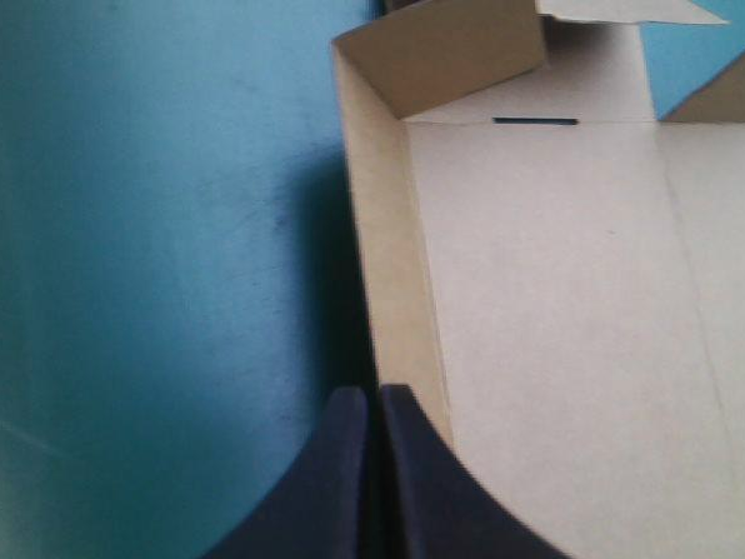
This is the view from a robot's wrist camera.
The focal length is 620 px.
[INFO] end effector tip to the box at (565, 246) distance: 11.4 inches
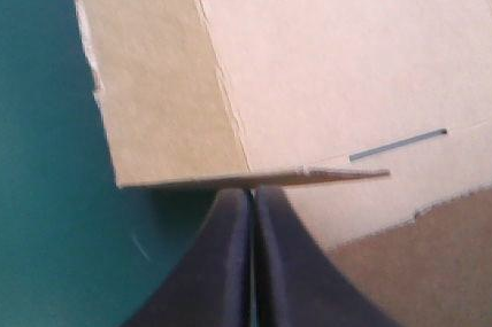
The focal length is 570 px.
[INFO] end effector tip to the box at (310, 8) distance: 10.1 inches
